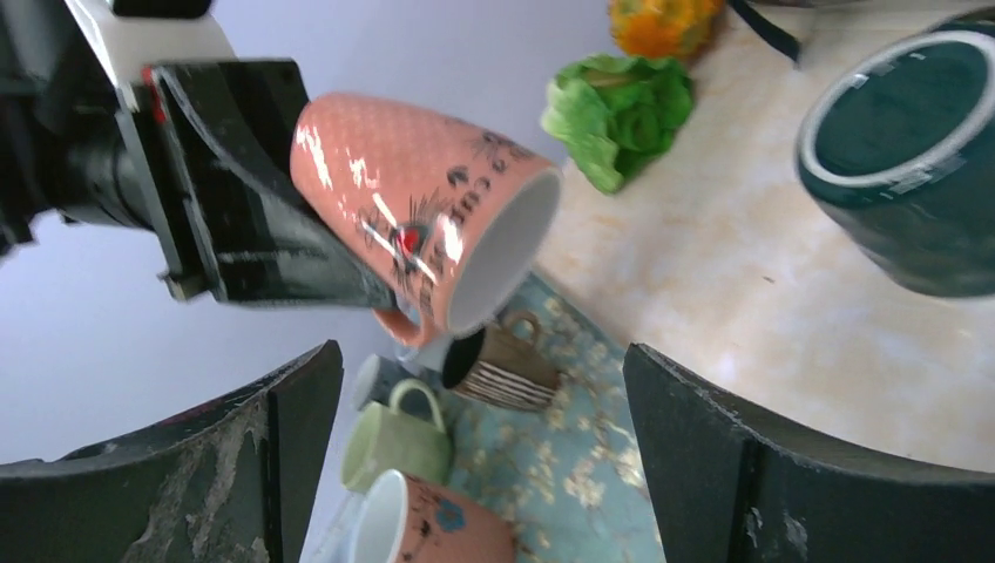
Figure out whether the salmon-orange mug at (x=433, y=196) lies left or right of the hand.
left
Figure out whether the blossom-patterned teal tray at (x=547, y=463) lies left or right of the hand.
right
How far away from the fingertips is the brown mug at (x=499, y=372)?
approx. 24.3 cm
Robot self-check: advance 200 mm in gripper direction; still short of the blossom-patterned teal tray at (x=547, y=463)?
no
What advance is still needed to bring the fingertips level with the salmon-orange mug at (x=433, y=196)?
approx. 4.0 cm
